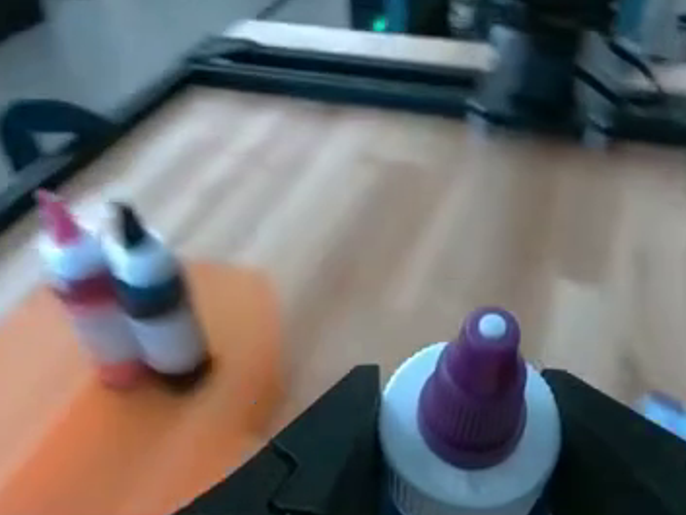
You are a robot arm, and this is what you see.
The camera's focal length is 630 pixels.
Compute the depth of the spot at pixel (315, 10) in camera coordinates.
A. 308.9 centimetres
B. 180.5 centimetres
A

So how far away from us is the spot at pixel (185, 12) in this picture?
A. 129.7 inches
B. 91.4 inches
A

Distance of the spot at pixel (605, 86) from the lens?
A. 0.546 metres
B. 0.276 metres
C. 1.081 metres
A

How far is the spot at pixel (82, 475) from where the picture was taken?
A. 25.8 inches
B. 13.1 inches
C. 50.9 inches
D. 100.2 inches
B

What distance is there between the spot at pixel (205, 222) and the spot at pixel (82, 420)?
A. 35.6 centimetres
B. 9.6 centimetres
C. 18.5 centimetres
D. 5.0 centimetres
C

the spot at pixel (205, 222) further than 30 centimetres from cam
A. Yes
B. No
A

